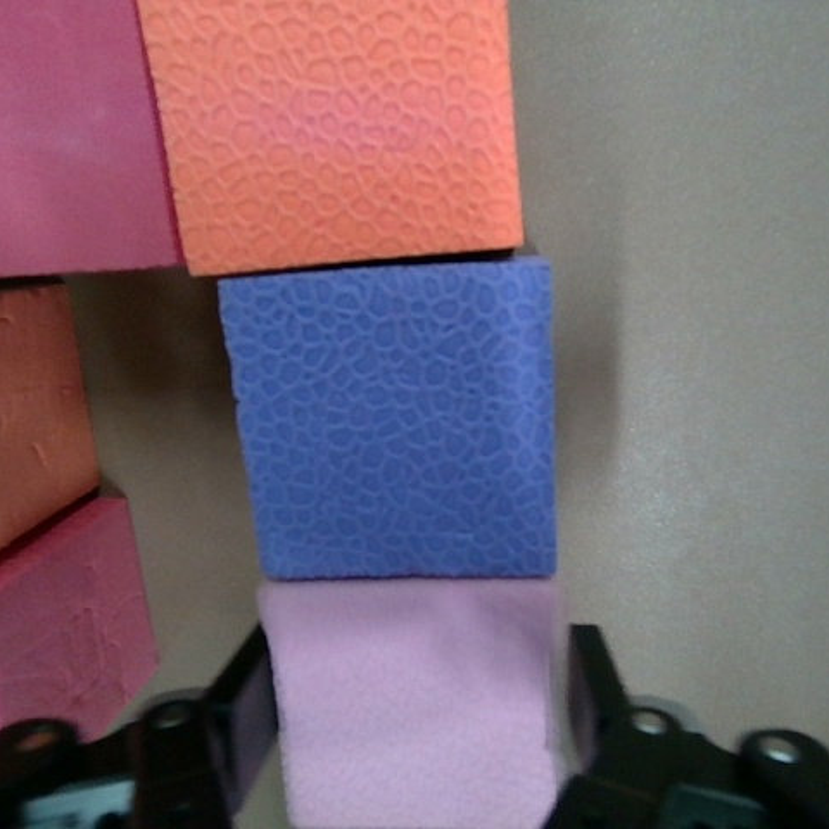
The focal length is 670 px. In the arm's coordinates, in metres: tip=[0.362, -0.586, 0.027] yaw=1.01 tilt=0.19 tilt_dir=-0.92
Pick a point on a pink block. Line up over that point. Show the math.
Pink block: pixel (413, 707)
Spot straight below the gripper: (429, 674)
Offset right in the image ≈ 0.001 m
Offset up in the image ≈ 0.012 m (measured in the arm's xy plane; from this camera angle, the point appears below the landing spot)
Image right, in the arm's axes = (cos(yaw), sin(yaw)) = (cos(1.01), sin(1.01)) = (0.532, 0.847)
Image up, in the arm's axes = (-sin(yaw), cos(yaw)) = (-0.847, 0.532)
Move = offset right * image right + offset up * image up = 0.001 * (0.532, 0.847) + 0.012 * (-0.847, 0.532) = (-0.010, 0.007) m
New position = tip + move = (0.362, -0.586) + (-0.010, 0.007) = (0.352, -0.579) m
Distance to move = sqrt((-0.010)^2 + 0.007^2) = 0.012 m
Lined up before moving (within 0.02 m)? 0.012 < 0.02, so yes
